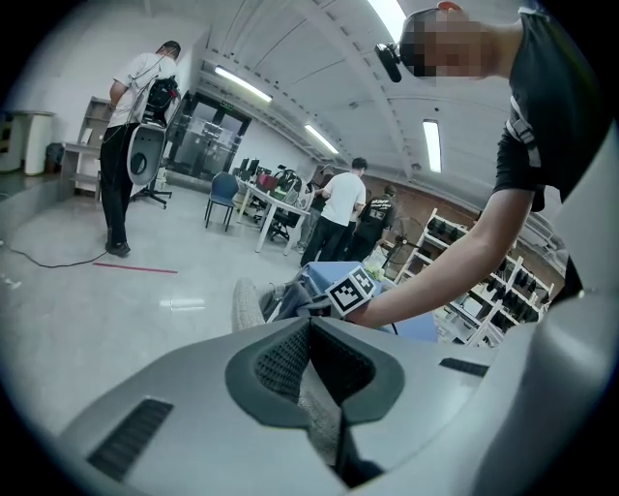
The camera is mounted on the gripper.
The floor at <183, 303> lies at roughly 79cm from the camera.
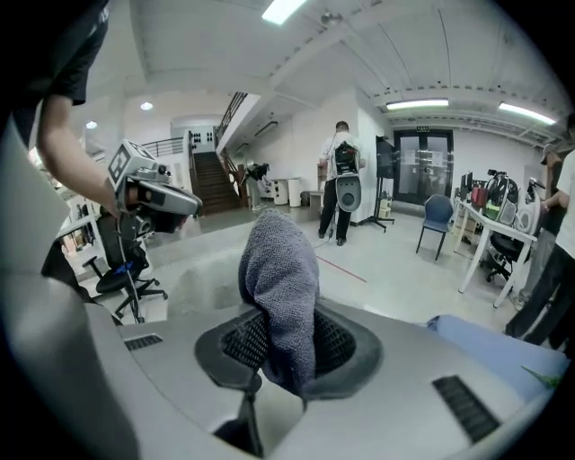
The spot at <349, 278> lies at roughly 136cm from the camera.
